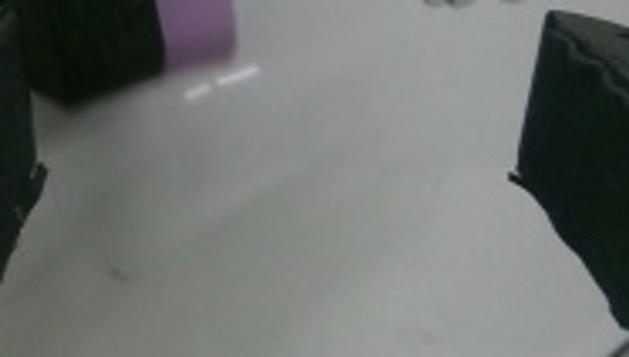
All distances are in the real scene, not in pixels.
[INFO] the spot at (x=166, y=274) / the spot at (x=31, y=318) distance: 0.03 metres
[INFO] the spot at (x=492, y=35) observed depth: 0.21 metres
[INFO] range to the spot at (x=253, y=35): 0.17 metres
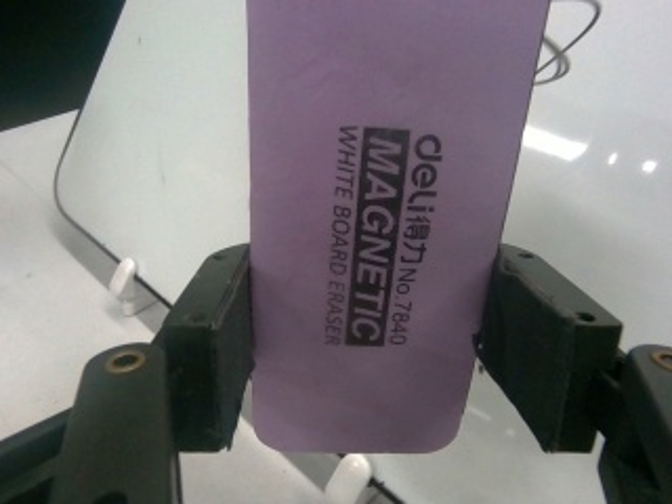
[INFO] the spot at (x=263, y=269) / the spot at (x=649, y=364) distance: 0.07 metres
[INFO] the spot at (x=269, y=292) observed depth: 0.09 metres
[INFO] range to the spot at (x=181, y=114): 0.26 metres
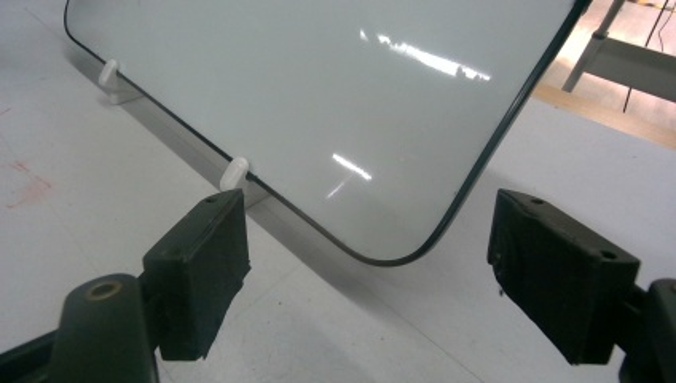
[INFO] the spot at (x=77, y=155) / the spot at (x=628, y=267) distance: 0.30 metres
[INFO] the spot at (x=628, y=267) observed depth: 0.07 metres
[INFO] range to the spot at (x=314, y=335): 0.16 metres
